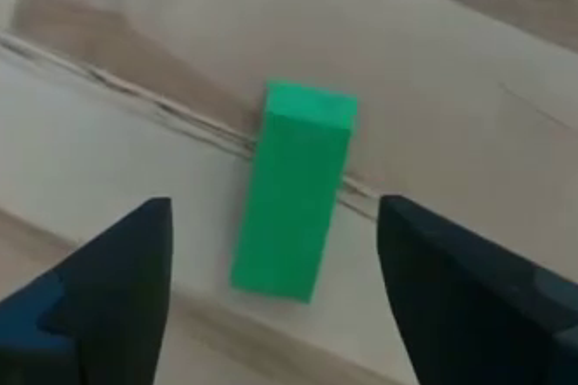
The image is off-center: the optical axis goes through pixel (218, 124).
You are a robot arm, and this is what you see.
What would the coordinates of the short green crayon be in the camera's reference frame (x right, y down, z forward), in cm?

[1.5, 2.1, 12.9]

